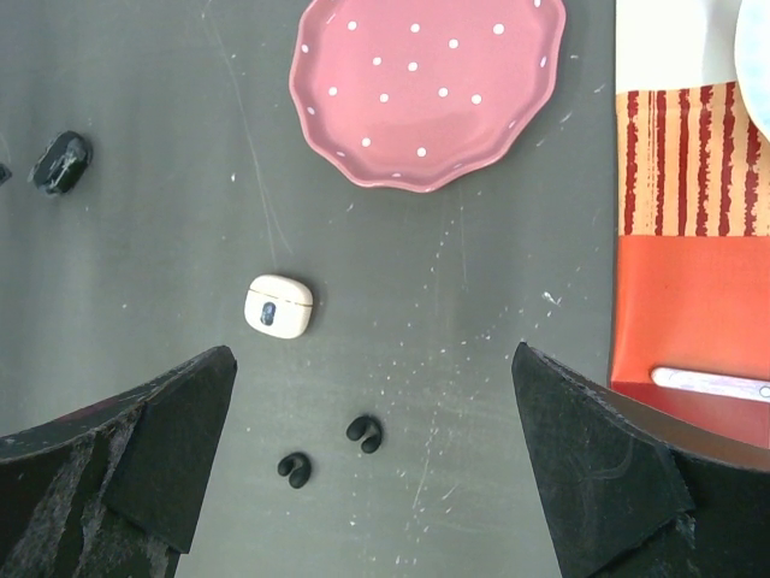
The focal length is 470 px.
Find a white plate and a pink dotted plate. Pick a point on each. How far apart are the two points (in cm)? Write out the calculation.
White plate: pixel (752, 35), depth ≈ 25.3 cm
Pink dotted plate: pixel (413, 93), depth ≈ 34.2 cm
Gap across the image ≈ 17.9 cm
Depth gap = 34.2 − 25.3 = 8.9 cm
Distance = √(gap across the image² + depth gap²) = √(17.9² + 8.9²) = 20.0 cm
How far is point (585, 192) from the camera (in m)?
0.312
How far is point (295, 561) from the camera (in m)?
0.367
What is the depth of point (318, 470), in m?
0.364
